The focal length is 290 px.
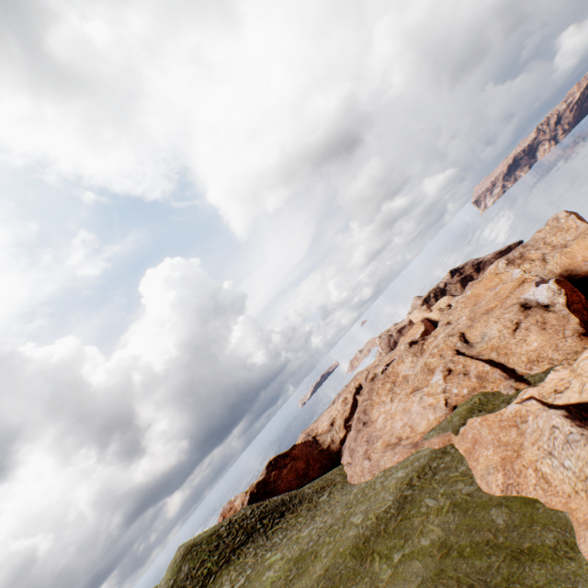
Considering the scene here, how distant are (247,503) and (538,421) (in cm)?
4424

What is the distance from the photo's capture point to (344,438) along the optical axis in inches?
2381

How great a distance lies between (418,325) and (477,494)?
217ft

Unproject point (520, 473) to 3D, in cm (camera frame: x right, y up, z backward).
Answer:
(1157, -918, -1502)

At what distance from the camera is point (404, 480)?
908 inches

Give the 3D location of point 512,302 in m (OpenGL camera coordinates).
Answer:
(25.33, -1.01, -34.12)

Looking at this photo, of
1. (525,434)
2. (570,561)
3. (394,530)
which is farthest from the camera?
(394,530)

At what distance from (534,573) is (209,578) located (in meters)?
32.3

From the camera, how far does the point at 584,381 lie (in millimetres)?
18172

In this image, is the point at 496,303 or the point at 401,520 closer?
the point at 401,520

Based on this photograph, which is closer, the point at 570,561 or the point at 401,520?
the point at 570,561

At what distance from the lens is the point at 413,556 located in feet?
49.3

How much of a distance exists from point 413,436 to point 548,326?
1727 cm

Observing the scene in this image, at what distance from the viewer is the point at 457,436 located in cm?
2405

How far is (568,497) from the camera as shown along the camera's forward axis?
1248cm

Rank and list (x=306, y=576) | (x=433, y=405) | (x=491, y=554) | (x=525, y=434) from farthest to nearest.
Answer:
1. (x=433, y=405)
2. (x=306, y=576)
3. (x=525, y=434)
4. (x=491, y=554)

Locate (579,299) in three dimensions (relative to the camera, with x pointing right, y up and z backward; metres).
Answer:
(27.78, -0.49, -28.62)

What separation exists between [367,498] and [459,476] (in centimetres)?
961

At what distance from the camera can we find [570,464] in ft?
41.7

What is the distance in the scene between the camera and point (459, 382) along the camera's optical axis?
107ft

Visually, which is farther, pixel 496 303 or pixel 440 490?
pixel 496 303

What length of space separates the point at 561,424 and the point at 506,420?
20.1 ft

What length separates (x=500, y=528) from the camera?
13.3m
